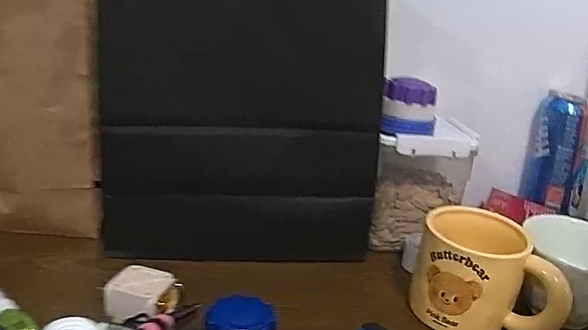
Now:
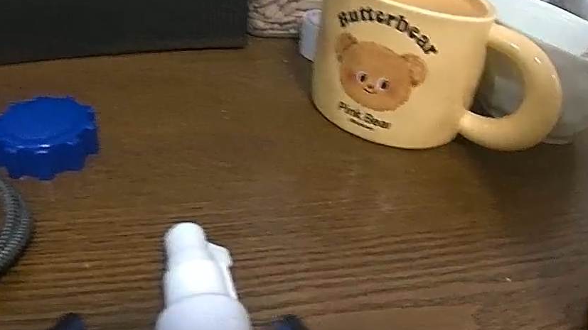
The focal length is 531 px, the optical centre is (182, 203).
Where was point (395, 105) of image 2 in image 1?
[461, 312]
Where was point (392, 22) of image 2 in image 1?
[463, 260]
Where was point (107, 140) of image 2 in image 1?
[279, 327]
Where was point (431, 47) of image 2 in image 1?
[486, 276]
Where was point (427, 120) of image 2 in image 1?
[482, 320]
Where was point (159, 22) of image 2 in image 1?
[308, 241]
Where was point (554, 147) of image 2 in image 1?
out of view
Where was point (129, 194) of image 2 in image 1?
out of view
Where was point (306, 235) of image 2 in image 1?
out of view
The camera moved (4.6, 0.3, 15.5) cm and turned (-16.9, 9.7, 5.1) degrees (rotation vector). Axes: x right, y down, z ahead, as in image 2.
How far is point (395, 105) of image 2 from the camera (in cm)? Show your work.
Same point in image 1: (461, 312)
Lens distortion: too large to triangulate
Depth by eye ≈ 24.6 cm
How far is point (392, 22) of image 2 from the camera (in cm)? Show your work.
Same point in image 1: (463, 260)
Lens distortion: too large to triangulate
Depth by eye ≈ 22.3 cm
